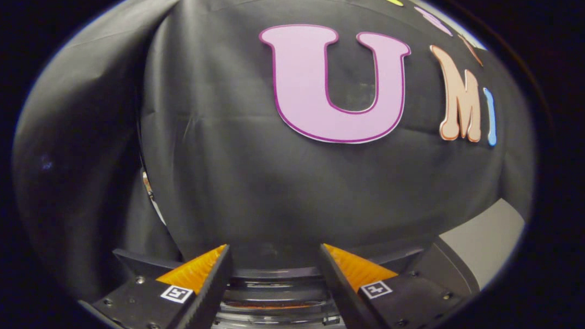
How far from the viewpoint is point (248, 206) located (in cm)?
36.9

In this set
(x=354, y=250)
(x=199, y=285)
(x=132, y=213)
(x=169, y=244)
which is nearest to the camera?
(x=199, y=285)

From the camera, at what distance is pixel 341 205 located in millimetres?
379

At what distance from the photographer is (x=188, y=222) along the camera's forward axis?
12.93 inches

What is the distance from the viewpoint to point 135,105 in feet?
0.683

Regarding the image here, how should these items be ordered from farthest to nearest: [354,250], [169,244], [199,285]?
[354,250] > [169,244] > [199,285]

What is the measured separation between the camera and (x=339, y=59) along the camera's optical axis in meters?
0.278

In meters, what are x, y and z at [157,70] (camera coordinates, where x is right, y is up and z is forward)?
(-0.233, 0.201, 0.205)

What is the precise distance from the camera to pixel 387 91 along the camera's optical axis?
11.63 inches

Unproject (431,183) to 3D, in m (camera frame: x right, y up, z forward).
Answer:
(0.376, -0.047, 0.372)

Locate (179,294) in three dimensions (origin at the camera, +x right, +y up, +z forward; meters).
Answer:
(-0.055, -0.074, 0.051)

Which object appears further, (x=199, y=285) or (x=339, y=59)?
(x=339, y=59)

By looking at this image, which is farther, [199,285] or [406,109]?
[406,109]

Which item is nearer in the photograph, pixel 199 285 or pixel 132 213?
pixel 199 285

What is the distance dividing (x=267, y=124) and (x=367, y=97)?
0.206 metres

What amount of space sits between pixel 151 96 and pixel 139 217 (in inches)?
10.65

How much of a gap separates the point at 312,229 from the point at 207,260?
321mm

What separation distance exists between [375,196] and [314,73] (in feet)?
1.061

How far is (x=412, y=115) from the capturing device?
0.314 meters

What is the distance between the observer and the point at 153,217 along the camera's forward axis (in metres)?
0.281

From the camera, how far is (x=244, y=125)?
32.4 centimetres

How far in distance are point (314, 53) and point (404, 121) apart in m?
0.240

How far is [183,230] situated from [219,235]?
0.289 feet
